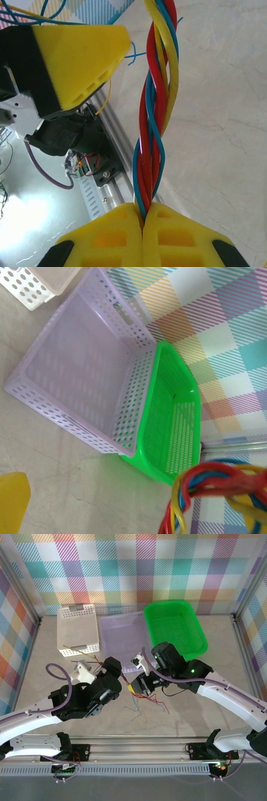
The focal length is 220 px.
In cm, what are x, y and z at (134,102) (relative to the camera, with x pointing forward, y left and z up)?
(46.2, -0.2, 6.5)

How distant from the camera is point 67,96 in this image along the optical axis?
140mm

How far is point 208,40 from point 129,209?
1.308ft

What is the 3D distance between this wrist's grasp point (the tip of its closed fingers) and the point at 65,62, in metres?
0.10

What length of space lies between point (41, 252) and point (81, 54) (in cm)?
51.1

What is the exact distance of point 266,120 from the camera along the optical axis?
30.5cm

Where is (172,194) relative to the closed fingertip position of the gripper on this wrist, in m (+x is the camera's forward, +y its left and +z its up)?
(0.264, -0.060, -0.065)

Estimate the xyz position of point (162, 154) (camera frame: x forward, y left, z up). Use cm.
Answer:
(8.0, -1.1, -0.8)

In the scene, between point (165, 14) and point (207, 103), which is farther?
point (207, 103)

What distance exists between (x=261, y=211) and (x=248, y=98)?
0.16m

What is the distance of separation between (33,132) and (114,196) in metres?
0.19

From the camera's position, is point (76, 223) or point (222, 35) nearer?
point (222, 35)

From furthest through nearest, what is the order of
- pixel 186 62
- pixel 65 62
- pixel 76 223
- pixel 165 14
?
pixel 76 223 → pixel 186 62 → pixel 65 62 → pixel 165 14

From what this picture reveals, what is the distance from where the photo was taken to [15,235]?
571 millimetres

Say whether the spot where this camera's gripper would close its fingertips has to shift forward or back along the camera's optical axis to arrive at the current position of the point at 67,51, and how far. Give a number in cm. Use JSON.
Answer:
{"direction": "forward", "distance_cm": 4.7}

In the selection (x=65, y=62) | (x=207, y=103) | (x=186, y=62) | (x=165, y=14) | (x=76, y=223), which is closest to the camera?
(x=165, y=14)

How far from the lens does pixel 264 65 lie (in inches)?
12.90

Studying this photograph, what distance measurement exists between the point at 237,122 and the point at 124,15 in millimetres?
420

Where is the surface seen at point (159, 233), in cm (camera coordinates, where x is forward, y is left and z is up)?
(6.9, -0.8, -3.2)

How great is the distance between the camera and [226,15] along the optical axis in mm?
392

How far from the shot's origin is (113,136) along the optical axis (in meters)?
0.47

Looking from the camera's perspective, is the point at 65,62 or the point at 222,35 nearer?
the point at 65,62

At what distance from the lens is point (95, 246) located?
6.5cm

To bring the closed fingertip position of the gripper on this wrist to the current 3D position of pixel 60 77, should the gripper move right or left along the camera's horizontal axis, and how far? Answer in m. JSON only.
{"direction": "left", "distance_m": 0.050}

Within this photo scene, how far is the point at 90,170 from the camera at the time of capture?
0.47m

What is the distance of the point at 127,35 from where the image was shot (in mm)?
140

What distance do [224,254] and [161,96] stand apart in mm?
50
